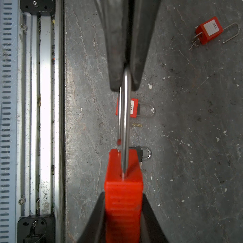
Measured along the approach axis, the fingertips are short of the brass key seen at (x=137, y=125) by 8 inches.
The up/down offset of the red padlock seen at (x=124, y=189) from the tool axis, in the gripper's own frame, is 1 inch up.
